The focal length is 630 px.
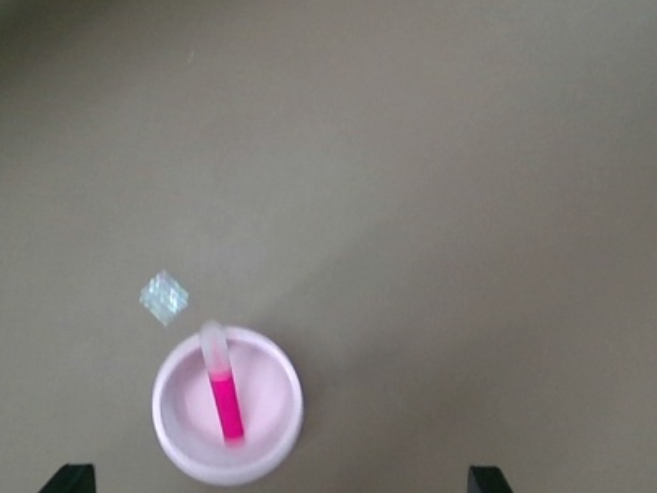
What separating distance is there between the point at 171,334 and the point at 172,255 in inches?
2.39

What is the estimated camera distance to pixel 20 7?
1.630 feet

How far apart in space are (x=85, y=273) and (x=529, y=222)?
0.35 metres

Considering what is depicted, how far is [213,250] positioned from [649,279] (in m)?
0.35

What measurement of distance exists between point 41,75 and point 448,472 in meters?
0.44

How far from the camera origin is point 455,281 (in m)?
0.50

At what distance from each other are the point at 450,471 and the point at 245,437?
158 millimetres

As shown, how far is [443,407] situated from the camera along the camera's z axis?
1.596 feet

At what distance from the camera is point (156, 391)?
0.39 metres

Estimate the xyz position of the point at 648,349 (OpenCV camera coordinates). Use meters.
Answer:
(0.257, 0.083, 0.505)

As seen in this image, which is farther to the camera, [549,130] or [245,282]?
[549,130]

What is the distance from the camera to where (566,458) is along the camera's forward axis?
48.9cm

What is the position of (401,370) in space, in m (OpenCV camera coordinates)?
(0.056, 0.096, 0.488)

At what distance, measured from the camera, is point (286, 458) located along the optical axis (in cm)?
47.3

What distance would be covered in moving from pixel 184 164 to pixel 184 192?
0.02 m

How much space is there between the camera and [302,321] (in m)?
0.49

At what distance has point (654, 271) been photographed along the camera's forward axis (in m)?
0.51

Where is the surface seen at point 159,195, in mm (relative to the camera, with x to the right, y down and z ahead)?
(-131, -40, 488)

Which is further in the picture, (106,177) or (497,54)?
(497,54)

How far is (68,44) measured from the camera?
49.7 centimetres
